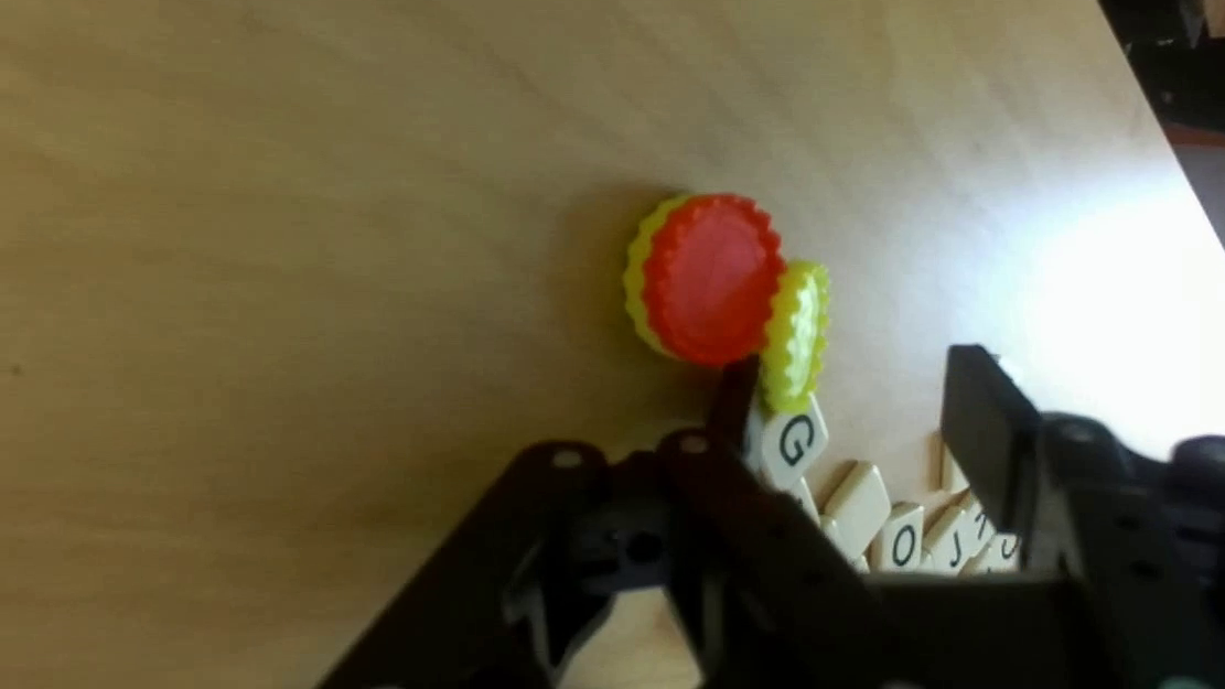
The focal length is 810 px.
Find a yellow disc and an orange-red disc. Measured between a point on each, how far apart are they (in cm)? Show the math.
Yellow disc: pixel (796, 335), depth ≈ 14.8 cm
Orange-red disc: pixel (716, 280), depth ≈ 14.2 cm
Difference across the image ≈ 1.8 cm
Depth difference = 14.8 - 14.2 = 0.6 cm
Total distance = √(difference across the image² + depth difference²) = √(1.8² + 0.6²) = 1.9 cm
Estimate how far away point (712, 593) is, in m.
0.11
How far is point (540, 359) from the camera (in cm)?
13.3
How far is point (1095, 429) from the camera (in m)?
0.13
